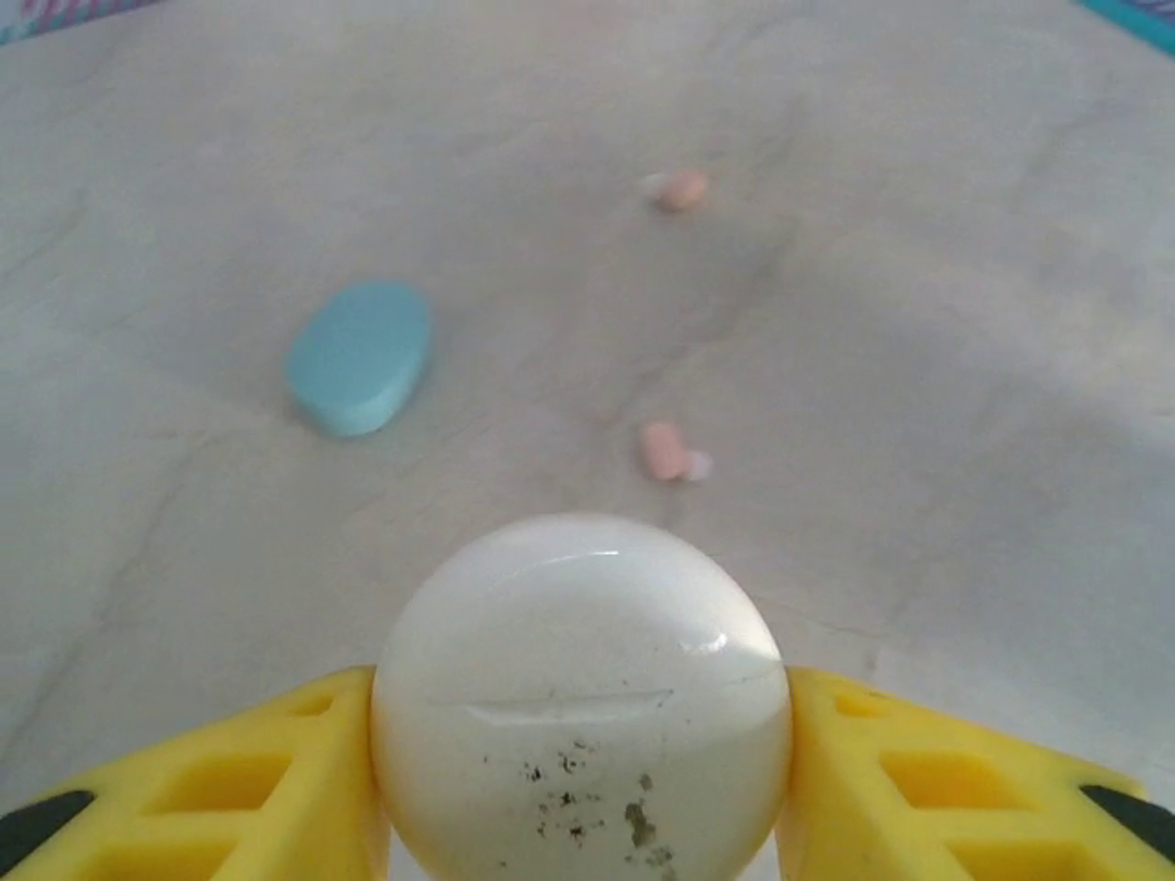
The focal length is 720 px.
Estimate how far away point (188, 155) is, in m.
0.33
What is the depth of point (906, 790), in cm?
6.8
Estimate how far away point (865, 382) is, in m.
0.29
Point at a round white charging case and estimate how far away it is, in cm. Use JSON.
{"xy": [581, 707], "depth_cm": 7.4}
